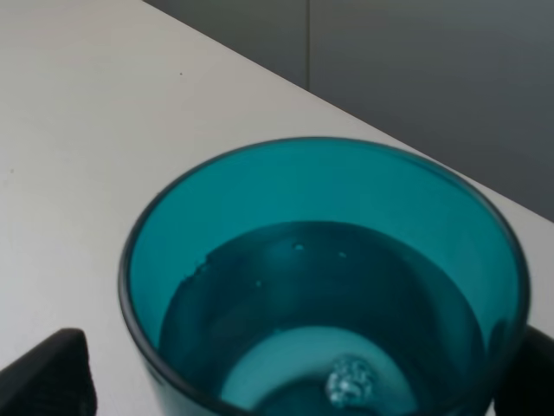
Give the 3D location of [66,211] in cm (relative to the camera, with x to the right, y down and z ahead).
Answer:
(-10.6, 0.1, 26.4)

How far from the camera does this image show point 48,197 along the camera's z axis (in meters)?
0.27

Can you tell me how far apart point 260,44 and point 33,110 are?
253mm

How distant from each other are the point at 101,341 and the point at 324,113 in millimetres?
181

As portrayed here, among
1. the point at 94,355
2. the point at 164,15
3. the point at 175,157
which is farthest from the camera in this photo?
the point at 164,15

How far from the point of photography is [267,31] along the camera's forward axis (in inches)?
19.81

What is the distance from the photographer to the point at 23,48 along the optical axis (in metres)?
0.40

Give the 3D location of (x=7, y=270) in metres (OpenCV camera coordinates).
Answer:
(-0.121, 0.027, 0.237)

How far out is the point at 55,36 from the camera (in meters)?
0.41

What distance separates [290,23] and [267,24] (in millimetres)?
32

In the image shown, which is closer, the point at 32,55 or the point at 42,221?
the point at 42,221

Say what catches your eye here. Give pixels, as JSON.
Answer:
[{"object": "cup", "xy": [325, 277]}]

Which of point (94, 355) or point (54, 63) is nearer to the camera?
point (94, 355)

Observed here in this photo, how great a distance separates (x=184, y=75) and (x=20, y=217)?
14.7 centimetres

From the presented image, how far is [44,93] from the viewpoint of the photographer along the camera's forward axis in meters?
0.35

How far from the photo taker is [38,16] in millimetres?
435

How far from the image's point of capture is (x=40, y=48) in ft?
1.29

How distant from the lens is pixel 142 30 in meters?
0.41
